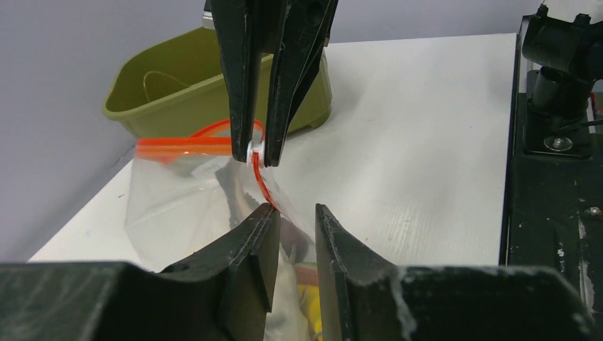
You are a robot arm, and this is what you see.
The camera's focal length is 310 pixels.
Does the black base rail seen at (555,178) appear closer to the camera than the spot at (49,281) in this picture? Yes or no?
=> no
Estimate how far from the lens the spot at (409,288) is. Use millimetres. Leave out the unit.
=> 32
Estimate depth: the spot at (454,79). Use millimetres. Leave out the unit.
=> 559
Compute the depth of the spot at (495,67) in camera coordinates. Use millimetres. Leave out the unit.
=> 552
